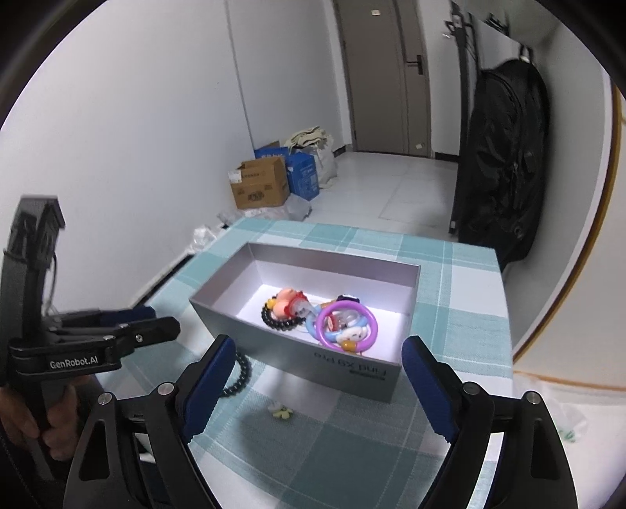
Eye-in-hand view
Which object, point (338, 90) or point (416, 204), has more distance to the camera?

Point (338, 90)

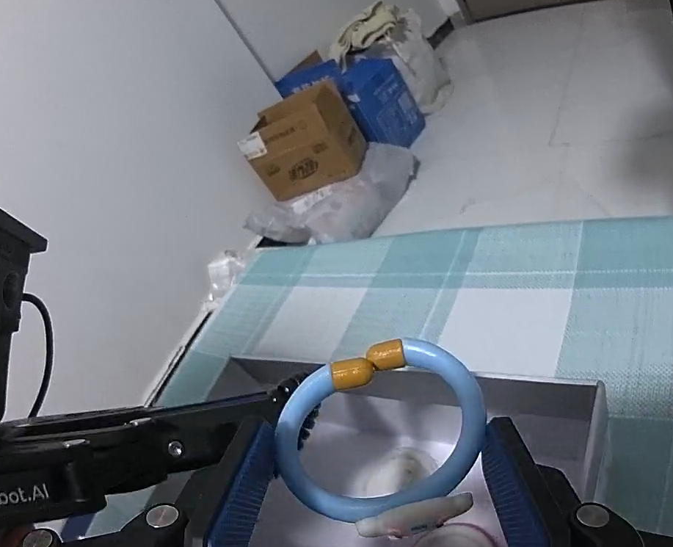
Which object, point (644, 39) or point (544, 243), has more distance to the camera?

Point (644, 39)

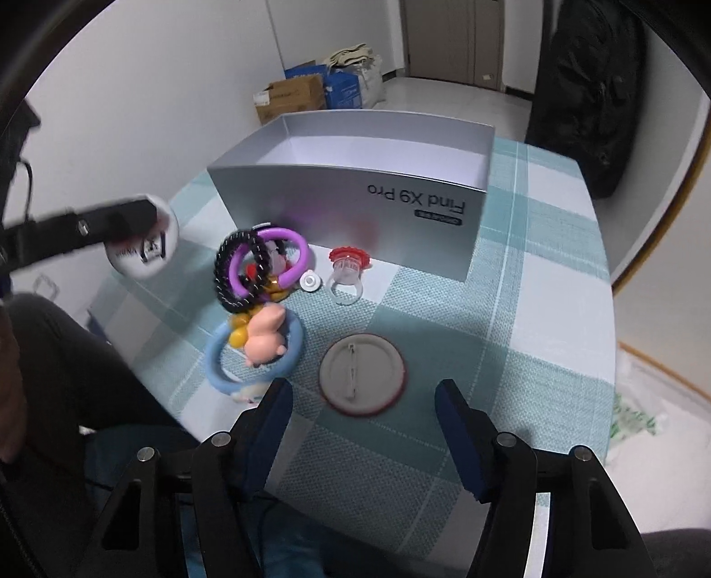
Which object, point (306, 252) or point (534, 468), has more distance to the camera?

Point (306, 252)

